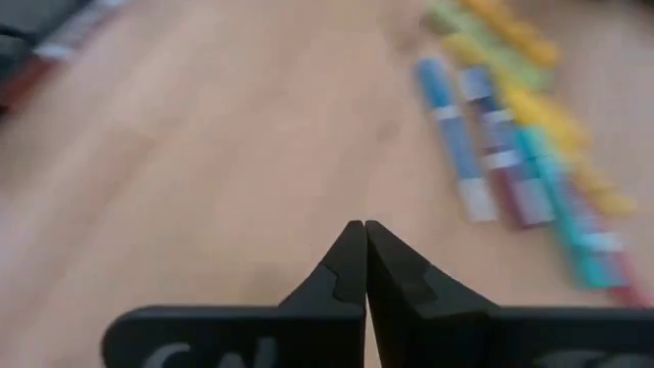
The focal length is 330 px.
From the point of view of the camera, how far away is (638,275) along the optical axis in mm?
260

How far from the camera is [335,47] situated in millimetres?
296

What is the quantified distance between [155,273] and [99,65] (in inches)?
6.48

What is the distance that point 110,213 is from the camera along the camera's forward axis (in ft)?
0.651

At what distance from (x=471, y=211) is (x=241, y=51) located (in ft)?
0.738

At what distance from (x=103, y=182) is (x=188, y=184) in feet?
0.171

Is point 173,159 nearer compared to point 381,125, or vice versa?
point 173,159

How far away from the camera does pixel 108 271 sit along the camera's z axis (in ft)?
0.610

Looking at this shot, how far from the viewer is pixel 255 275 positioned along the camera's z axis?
201mm

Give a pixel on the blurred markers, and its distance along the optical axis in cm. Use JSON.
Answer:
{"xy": [533, 159], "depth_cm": 28.3}

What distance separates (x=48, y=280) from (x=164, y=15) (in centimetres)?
21.6

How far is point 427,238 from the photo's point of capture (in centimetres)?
23.8

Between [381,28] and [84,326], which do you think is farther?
[381,28]

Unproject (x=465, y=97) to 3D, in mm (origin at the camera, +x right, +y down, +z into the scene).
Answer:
(126, -78, 296)

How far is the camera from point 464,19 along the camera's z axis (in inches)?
13.36

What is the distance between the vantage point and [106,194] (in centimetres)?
20.5

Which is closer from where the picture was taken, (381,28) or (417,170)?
(417,170)

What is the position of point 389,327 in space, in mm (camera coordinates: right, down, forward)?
(14, 31, 71)
